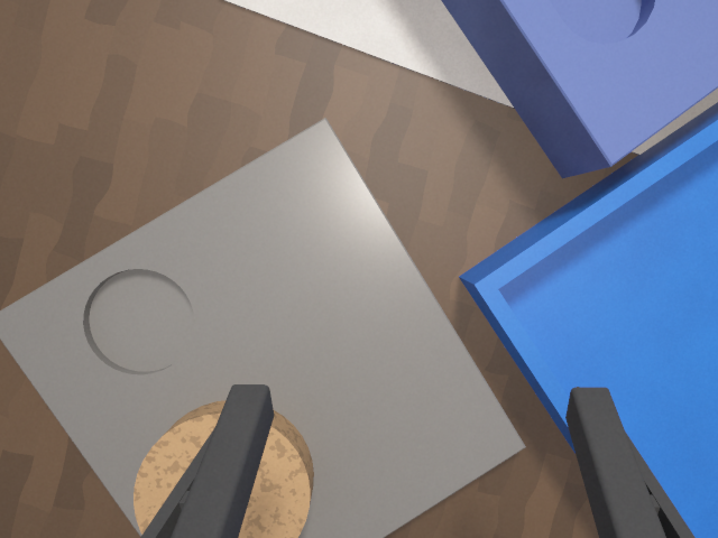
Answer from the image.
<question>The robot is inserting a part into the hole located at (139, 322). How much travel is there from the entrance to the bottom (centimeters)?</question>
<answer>about 0.4 centimetres</answer>
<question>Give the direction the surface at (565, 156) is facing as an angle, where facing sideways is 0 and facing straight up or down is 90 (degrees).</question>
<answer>about 0 deg</answer>
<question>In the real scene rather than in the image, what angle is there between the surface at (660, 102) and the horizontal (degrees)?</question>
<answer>about 0 deg</answer>
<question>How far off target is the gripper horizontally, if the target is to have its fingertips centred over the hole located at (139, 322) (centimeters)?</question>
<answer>about 7.9 centimetres</answer>
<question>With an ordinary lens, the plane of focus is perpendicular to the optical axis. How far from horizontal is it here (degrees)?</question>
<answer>about 4 deg</answer>
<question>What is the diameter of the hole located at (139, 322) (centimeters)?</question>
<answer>about 3.3 centimetres</answer>
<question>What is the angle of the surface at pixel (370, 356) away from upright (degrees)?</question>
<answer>about 90 deg</answer>
